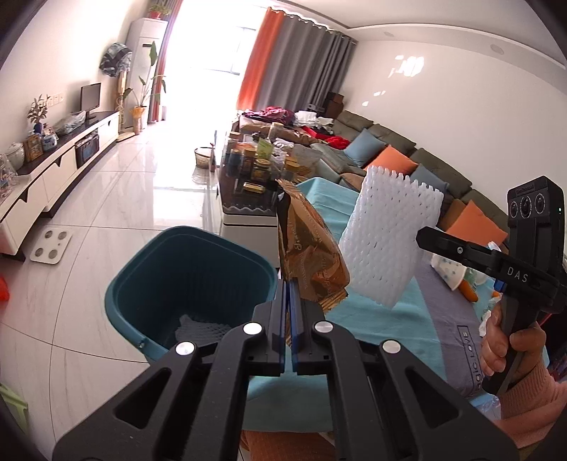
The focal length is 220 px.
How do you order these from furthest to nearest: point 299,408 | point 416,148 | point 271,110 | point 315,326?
point 271,110 > point 416,148 > point 299,408 > point 315,326

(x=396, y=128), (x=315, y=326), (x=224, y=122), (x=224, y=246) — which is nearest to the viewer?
(x=315, y=326)

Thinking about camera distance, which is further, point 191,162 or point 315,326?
point 191,162

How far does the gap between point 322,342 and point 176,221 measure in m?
1.39

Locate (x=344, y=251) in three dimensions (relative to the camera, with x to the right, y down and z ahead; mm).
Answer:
(53, 20, 193)

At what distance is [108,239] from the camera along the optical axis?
0.94 metres

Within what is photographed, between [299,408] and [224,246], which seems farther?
[224,246]

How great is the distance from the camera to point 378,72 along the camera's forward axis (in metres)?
2.42

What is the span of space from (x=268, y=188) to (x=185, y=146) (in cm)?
180.7

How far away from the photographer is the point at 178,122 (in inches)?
116.60

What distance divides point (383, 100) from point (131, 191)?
3115 millimetres

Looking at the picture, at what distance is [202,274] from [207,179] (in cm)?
162.5

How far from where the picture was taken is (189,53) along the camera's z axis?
248.3cm

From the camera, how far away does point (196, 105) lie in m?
3.19

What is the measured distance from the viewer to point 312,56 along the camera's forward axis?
2.77 meters

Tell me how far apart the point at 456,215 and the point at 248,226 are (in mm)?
1559

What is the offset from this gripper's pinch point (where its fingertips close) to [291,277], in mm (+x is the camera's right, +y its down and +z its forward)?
(3, -7, -7)

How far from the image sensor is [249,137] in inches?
64.69

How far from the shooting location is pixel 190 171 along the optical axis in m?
1.81

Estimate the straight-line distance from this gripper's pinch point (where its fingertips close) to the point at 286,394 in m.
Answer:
0.09

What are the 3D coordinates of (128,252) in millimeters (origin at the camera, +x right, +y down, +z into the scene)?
(-848, 126, 942)

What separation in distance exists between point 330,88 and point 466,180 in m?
2.90

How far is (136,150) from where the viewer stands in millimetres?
1864

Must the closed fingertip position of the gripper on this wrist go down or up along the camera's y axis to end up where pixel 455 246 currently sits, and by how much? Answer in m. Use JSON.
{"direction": "up", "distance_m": 0.021}

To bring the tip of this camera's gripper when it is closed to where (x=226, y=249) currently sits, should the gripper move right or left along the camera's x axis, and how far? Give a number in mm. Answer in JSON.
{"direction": "left", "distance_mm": 85}

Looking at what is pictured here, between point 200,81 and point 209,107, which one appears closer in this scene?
point 200,81

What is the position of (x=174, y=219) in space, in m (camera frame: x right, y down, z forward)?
(-0.718, -0.061, 1.280)
